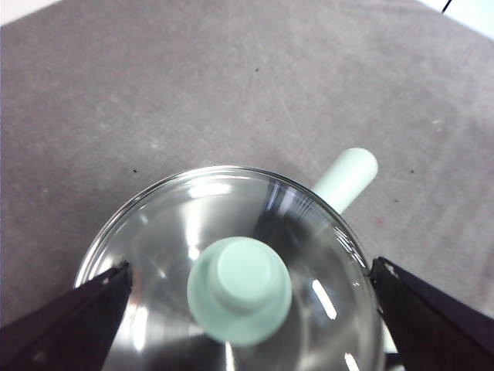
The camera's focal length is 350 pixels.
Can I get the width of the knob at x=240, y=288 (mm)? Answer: approx. 47 millimeters
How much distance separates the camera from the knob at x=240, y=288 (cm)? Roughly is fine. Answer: approx. 15 centimeters
